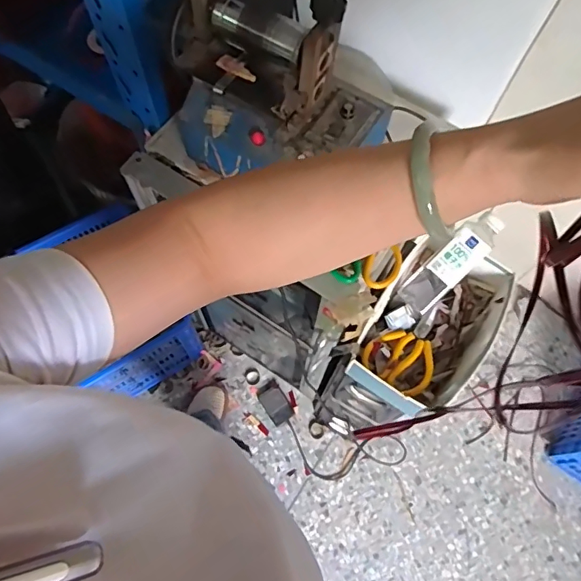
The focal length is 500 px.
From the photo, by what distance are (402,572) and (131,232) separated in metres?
1.35

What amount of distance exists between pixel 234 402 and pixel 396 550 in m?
0.60

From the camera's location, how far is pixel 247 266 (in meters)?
0.33

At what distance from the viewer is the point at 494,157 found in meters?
0.25

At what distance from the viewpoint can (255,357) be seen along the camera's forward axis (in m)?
1.49

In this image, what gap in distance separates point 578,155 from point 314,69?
1.373ft

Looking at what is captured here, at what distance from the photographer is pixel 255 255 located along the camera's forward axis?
32.3cm

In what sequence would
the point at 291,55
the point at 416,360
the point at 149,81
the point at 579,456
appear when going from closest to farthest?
the point at 291,55, the point at 149,81, the point at 416,360, the point at 579,456

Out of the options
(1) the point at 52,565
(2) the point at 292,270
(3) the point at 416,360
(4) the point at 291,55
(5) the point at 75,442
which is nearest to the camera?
(1) the point at 52,565

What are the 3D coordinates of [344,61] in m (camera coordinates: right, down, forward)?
(0.094, -0.402, 0.880)

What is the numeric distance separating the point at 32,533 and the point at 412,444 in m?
1.34

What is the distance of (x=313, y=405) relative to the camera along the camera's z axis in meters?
1.44

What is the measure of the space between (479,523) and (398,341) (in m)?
0.82

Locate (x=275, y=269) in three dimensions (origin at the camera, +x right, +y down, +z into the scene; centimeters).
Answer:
(-1.0, -1.4, 33.1)

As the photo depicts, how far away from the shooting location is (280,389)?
4.834 feet

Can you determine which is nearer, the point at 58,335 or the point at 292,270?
the point at 58,335

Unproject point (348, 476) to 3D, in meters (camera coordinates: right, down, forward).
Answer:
(0.165, 0.524, 1.402)

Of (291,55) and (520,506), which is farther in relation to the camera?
(520,506)

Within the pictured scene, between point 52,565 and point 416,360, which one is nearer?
point 52,565

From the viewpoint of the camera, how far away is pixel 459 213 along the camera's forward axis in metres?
0.29

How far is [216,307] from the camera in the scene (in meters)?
1.50

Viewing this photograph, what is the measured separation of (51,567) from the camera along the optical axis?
0.19 meters

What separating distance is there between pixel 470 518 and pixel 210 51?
52.58 inches
